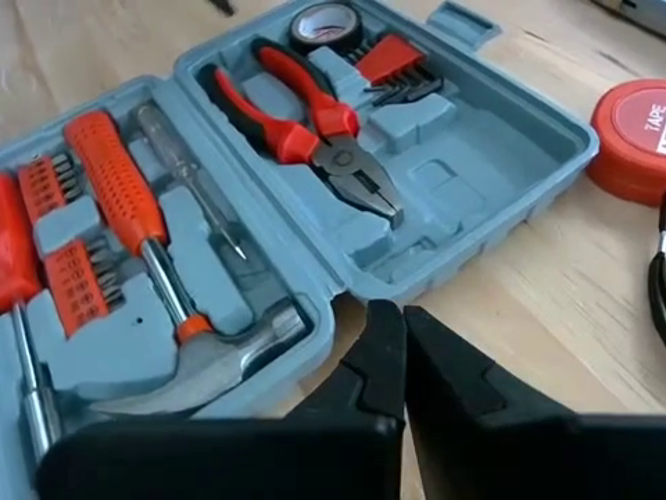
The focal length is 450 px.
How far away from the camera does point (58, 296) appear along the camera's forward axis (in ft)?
0.623

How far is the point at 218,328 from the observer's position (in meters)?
0.172

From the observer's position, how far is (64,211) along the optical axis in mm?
216

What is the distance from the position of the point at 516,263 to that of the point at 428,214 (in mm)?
42

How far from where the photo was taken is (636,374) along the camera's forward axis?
0.148 m

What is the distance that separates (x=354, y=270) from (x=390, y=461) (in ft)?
0.428

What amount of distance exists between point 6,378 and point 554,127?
23.9 centimetres

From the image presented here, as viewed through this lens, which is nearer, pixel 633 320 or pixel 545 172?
pixel 633 320

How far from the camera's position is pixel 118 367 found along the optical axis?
167mm

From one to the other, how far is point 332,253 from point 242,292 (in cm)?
4.0

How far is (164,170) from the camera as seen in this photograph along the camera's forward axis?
0.229 metres

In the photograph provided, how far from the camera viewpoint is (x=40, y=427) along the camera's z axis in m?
0.157

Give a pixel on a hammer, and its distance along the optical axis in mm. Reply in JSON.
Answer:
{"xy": [142, 238], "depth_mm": 199}

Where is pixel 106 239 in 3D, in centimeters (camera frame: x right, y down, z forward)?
(-10.2, -0.5, 21.0)

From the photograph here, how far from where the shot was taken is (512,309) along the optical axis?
17.0cm

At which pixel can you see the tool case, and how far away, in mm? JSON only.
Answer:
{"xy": [267, 209], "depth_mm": 190}

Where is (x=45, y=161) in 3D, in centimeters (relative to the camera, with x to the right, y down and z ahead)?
(-14.6, -4.5, 23.8)

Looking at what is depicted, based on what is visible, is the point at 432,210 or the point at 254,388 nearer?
the point at 254,388

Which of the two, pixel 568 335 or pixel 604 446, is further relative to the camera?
pixel 568 335
